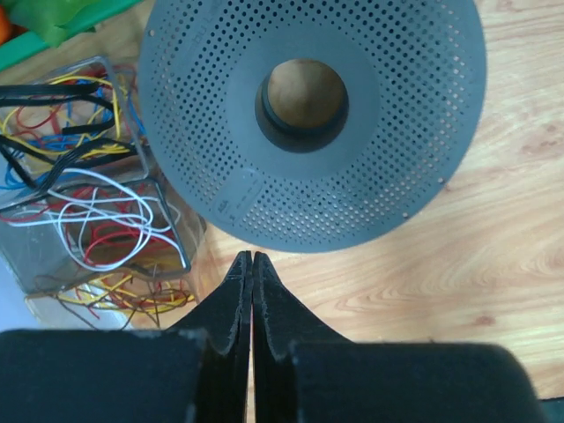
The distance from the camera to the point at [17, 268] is 30.5 cm.
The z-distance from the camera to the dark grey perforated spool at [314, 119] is 29.0 cm.
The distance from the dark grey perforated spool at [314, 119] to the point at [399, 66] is 9.1 cm.
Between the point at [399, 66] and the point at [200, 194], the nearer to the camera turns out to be the point at [399, 66].
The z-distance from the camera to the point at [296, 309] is 9.0 cm.
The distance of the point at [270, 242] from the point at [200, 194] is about 5.9 cm.
